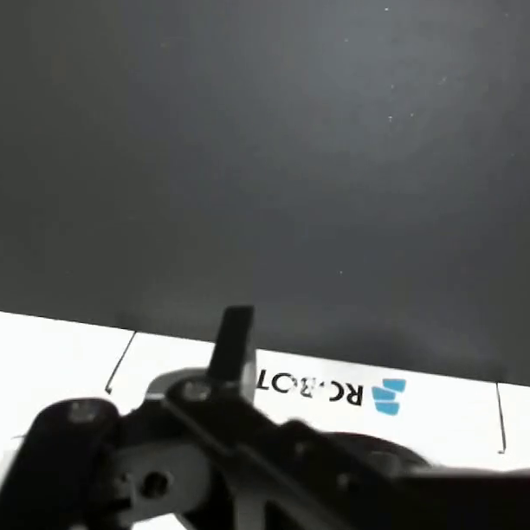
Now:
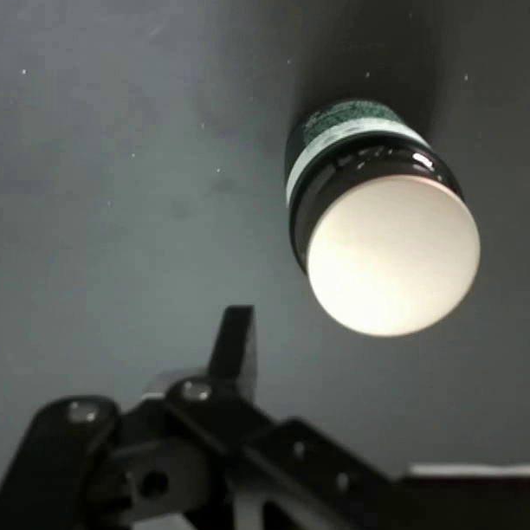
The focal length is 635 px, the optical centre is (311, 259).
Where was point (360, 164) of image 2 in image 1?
out of view
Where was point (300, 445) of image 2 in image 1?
on the gripper
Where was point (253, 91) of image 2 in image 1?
out of view
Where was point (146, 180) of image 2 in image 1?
[473, 161]
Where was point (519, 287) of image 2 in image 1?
out of view
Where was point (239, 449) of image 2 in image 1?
on the gripper
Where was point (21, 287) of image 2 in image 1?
[398, 218]
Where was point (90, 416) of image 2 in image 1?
on the gripper
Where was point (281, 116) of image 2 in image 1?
out of view
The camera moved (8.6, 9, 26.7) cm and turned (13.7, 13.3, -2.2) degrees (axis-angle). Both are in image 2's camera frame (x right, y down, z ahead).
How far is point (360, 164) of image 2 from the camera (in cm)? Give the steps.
Same point in image 1: out of view, so can't triangulate
Estimated depth ≈ 19.2 cm
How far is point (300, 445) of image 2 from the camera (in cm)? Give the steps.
Same point in image 1: it moves with the camera, so can't triangulate
Estimated depth ≈ 9.3 cm
